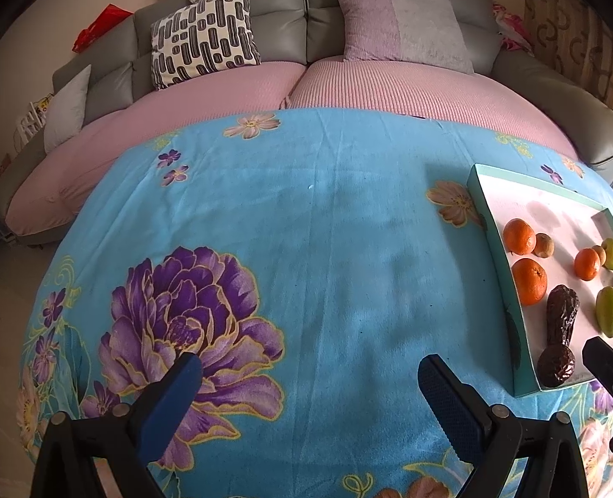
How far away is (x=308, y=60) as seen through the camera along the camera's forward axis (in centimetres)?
77.3

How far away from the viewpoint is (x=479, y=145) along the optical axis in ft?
0.99

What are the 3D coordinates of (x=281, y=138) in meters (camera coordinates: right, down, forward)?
(-0.034, -0.150, 0.331)

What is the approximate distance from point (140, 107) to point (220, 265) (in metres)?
0.76

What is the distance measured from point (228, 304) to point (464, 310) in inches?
7.17

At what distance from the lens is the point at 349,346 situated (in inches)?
6.44

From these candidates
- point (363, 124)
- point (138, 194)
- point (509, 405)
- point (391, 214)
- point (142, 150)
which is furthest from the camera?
point (142, 150)

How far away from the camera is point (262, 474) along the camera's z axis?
11.4cm

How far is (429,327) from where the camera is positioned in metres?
0.17

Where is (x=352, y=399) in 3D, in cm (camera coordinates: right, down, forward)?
(2.9, 9.4, 14.2)

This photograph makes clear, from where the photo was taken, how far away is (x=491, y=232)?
0.620 feet

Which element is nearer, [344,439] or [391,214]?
[344,439]

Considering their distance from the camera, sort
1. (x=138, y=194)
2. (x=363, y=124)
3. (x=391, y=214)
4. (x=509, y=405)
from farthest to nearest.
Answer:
(x=363, y=124) → (x=138, y=194) → (x=391, y=214) → (x=509, y=405)

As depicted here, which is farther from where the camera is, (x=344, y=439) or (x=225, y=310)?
(x=225, y=310)

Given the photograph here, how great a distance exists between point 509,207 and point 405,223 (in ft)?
0.46

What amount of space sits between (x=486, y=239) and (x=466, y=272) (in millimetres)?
52

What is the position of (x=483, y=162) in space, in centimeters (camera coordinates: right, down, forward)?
(23.3, -12.3, 27.6)

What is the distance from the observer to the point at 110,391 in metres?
0.15

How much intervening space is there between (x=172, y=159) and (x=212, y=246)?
0.20m

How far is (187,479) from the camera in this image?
0.356 feet

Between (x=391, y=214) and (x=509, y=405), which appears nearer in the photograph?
(x=509, y=405)

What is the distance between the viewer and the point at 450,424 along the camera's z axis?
0.07 meters

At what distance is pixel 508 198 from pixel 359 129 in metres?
0.21
